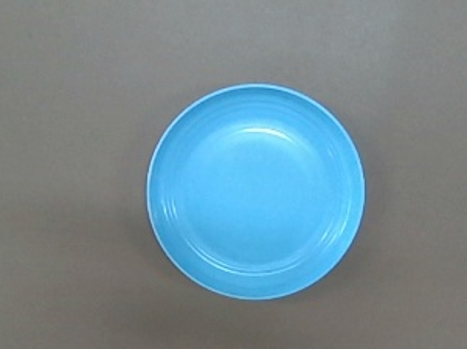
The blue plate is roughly 19.8 centimetres across.
